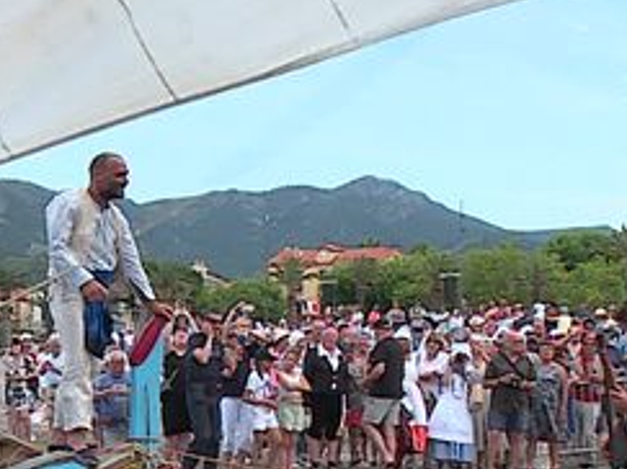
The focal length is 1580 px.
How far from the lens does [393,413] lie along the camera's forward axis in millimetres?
18510

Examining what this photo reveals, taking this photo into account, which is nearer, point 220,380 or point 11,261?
point 11,261

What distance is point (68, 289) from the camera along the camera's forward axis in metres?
8.56

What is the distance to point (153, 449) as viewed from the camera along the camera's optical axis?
30.1 ft

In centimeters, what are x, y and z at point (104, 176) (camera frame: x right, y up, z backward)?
(-111, 31, -842)

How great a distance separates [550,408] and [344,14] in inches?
520

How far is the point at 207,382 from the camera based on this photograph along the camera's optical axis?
56.1 feet

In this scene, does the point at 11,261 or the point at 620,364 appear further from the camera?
the point at 620,364

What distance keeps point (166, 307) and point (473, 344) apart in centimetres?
1126

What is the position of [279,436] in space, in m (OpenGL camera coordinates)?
(-0.38, -2.30, -17.94)

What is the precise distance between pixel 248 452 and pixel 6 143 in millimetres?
12600

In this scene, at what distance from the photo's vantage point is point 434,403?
19278 millimetres

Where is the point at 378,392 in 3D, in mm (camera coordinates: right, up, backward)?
(747, -1841, -18416)

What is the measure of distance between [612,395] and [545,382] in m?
9.97

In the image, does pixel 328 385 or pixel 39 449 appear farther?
pixel 328 385

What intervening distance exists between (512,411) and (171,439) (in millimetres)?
3966

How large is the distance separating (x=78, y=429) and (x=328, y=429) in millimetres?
9632

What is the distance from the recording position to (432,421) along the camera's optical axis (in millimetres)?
18823

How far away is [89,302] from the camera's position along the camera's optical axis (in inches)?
339

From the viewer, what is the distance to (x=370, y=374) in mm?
18265

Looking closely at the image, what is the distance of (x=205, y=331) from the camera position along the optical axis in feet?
59.2
